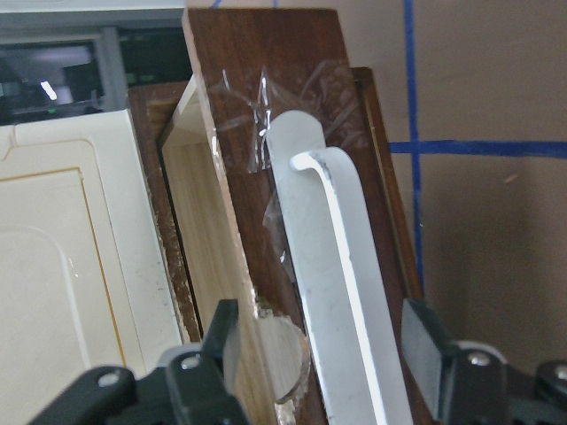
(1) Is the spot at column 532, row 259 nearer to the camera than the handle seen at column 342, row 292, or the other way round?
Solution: The nearer one is the handle seen at column 342, row 292.
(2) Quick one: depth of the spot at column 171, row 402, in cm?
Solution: Depth: 9.5 centimetres.
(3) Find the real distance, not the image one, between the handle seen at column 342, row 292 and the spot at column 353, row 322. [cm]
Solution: About 1.2 centimetres apart.
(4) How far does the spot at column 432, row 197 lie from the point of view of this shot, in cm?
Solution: That's 33.1 centimetres.
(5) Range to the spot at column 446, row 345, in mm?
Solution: The camera is 114 millimetres from the spot at column 446, row 345.
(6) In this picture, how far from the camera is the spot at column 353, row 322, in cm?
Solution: The camera is 15.4 centimetres from the spot at column 353, row 322.
